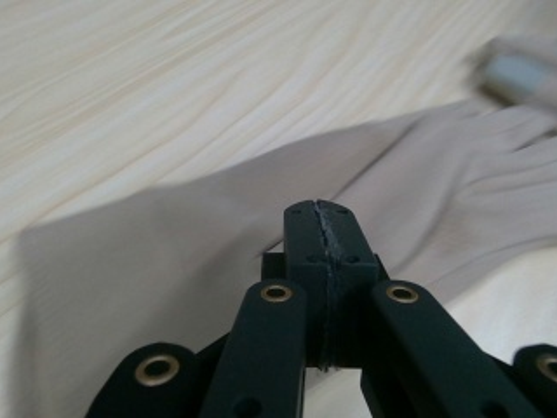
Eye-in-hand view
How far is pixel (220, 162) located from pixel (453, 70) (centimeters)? Roughly 15.4cm
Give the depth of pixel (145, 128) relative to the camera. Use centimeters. Roughly 17.5cm
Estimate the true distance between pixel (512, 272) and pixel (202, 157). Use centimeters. Roughly 14.2cm
